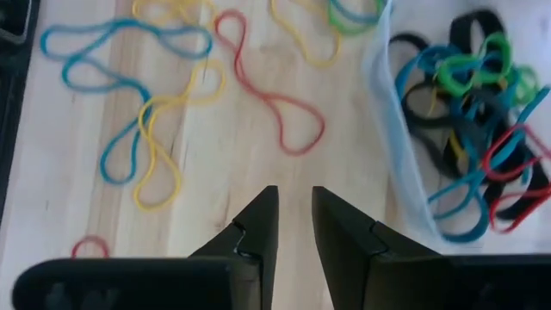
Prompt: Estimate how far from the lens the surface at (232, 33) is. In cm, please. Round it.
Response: About 24 centimeters

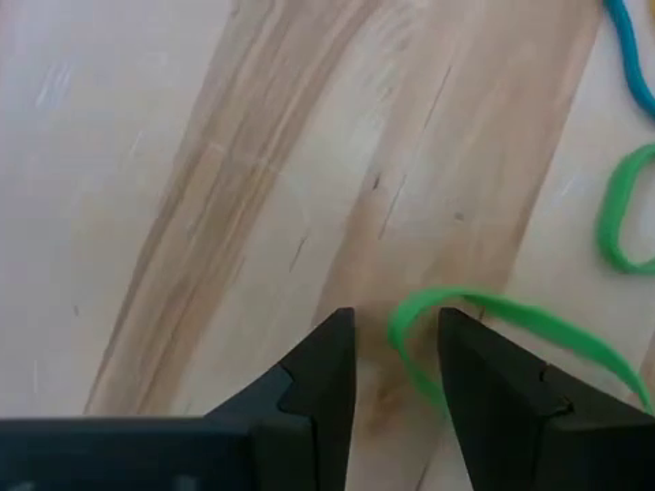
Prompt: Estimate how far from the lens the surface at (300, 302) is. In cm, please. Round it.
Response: About 11 centimeters

